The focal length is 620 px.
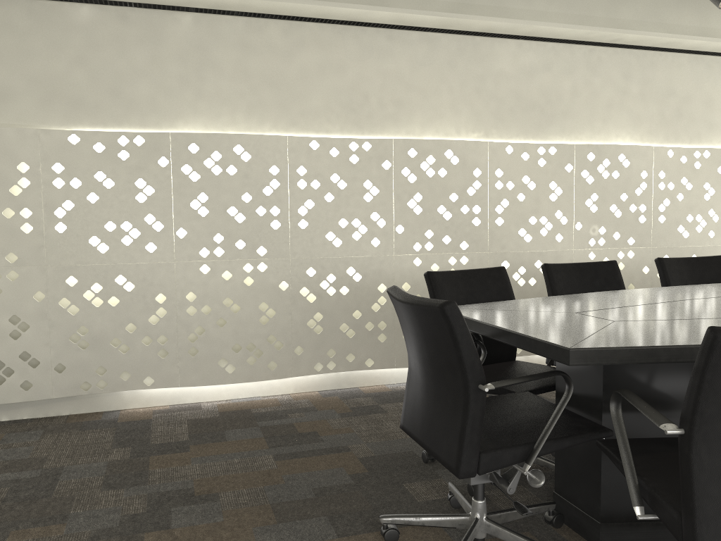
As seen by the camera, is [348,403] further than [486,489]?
Yes

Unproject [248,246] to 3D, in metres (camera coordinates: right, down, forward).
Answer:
(-0.59, -0.13, 3.31)

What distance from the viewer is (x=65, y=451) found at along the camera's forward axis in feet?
8.62

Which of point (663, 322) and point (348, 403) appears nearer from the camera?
point (663, 322)

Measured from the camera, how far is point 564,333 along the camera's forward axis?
160 centimetres

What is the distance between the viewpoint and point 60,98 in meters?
3.03

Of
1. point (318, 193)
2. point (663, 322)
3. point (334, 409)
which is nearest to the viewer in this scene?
point (663, 322)

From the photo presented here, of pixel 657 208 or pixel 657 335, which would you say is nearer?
pixel 657 335

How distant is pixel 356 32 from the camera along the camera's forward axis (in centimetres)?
345

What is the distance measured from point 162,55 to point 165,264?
3.47 feet

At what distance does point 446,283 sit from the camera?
243 cm

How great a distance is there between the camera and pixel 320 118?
3419 millimetres

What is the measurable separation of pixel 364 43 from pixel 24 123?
1.79 m

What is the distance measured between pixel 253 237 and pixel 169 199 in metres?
0.47

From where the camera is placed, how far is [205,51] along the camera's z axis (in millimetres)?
3216

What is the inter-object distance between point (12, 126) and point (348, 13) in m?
1.74

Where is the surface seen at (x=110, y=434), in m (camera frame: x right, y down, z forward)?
(-1.14, 0.75, 2.84)

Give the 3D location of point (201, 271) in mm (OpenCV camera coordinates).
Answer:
(-836, 6, 3288)

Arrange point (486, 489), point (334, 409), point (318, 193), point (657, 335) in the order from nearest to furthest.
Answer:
1. point (657, 335)
2. point (486, 489)
3. point (334, 409)
4. point (318, 193)

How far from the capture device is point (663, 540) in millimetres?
1795

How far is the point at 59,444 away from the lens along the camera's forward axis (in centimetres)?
272

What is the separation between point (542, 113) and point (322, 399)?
2.17 m

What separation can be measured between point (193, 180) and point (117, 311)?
767 mm
